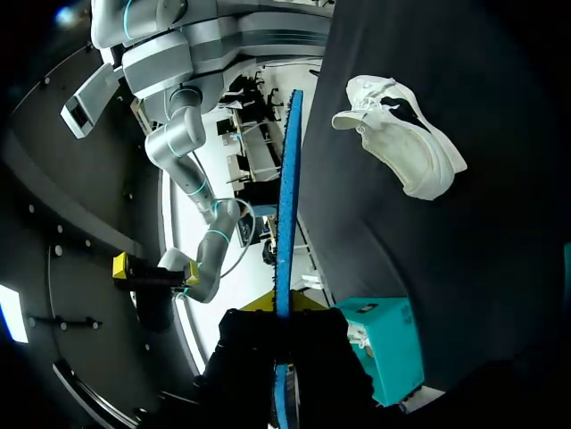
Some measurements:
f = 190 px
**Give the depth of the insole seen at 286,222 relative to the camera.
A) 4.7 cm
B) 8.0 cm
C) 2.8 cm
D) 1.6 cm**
B) 8.0 cm

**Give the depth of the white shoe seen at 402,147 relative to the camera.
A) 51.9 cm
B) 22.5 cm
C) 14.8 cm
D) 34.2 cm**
B) 22.5 cm

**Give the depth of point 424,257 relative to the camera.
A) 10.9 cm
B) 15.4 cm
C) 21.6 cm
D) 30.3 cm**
D) 30.3 cm

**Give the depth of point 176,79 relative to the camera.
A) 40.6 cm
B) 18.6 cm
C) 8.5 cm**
A) 40.6 cm

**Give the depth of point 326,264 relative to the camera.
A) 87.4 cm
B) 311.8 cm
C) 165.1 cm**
A) 87.4 cm

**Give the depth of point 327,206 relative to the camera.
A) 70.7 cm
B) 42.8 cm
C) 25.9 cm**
A) 70.7 cm

